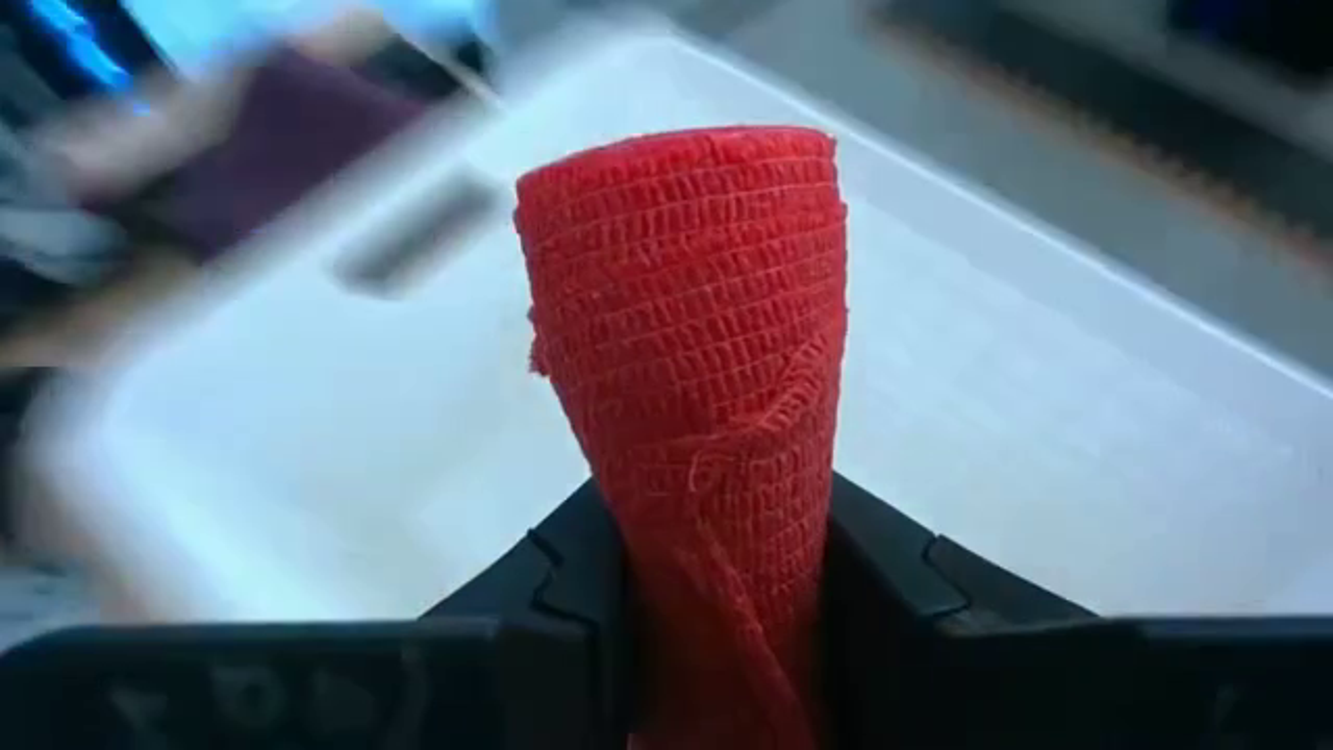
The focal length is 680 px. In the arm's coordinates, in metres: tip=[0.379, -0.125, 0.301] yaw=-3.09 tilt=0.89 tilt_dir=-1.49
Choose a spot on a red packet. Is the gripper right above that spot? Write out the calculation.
Red packet: at (686, 313)
Where the gripper would land: (729, 492)
Gap right in the picture ~ -0.007 m
Gap up in the picture ~ 0.001 m
Picture right, in the arm's axes = (cos(yaw), sin(yaw)) = (cos(-3.09), sin(-3.09)) = (-0.999, -0.052)
Picture up, in the arm's axes = (-sin(yaw), cos(yaw)) = (0.052, -0.999)
Move = gap right * picture right + gap up * picture up = -0.007 * (-0.999, -0.052) + 0.001 * (0.052, -0.999) = (0.007, -0.001) m
New position = tip + move = (0.379, -0.125) + (0.007, -0.001) = (0.386, -0.126) m
Distance to move = sqrt(0.007**2 + (-0.001)**2) = 0.007 m
Lined up (within 0.02 m)? 0.007 < 0.02, so yes
